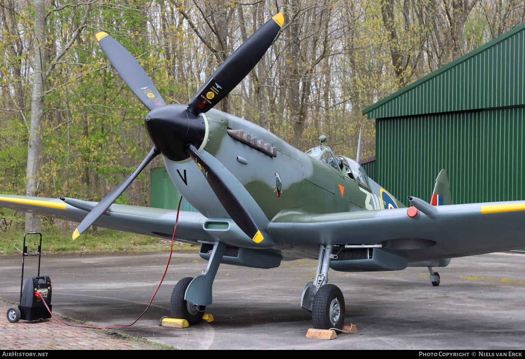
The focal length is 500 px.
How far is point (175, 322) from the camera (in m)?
6.977
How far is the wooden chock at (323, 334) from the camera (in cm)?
626.2
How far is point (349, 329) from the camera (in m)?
6.691
